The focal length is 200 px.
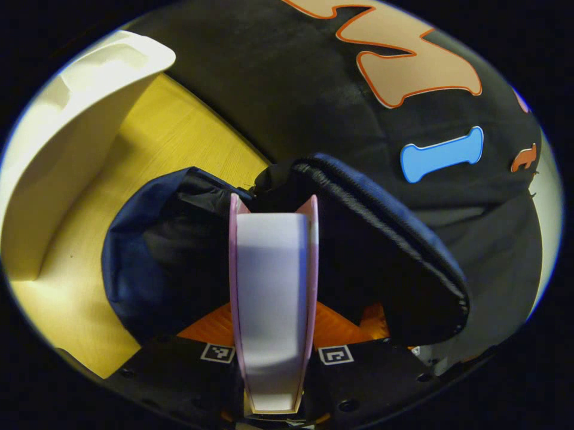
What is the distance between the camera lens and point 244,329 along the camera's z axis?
7.0cm

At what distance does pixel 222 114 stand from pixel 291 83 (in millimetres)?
200

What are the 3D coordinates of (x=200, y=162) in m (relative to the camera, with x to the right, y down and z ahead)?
(-0.156, -0.110, 0.309)

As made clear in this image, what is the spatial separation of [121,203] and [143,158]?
85 millimetres

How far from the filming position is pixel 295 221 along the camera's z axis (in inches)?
3.08

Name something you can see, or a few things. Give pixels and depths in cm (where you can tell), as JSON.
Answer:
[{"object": "pink book", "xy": [273, 298], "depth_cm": 7.4}, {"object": "white bookshelf", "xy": [68, 149]}, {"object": "table", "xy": [74, 286]}, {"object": "schoolbag", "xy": [164, 263]}]

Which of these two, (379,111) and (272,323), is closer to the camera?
(272,323)

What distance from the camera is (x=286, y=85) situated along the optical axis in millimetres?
281

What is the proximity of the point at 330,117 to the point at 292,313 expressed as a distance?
0.393 meters

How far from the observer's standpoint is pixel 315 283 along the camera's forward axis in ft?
0.240

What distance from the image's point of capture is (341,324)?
0.088m

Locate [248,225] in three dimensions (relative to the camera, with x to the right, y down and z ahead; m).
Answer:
(-0.016, 0.005, 0.077)

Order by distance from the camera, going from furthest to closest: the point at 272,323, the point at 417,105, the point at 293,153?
1. the point at 293,153
2. the point at 417,105
3. the point at 272,323

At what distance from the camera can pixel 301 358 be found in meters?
0.069

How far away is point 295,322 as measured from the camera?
0.073 meters

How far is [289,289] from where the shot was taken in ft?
0.245

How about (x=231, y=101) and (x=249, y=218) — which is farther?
(x=231, y=101)

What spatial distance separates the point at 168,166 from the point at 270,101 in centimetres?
24.4
